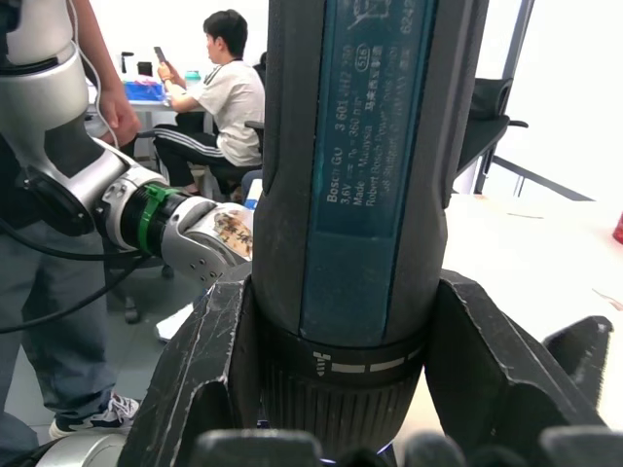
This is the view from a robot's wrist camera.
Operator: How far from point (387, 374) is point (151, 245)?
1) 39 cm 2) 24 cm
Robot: 2
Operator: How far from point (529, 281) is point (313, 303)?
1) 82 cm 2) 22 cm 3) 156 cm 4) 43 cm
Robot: 4
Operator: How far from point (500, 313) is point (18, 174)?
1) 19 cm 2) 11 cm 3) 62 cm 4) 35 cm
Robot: 4
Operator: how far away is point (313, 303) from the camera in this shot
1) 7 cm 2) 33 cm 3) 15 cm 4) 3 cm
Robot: 1
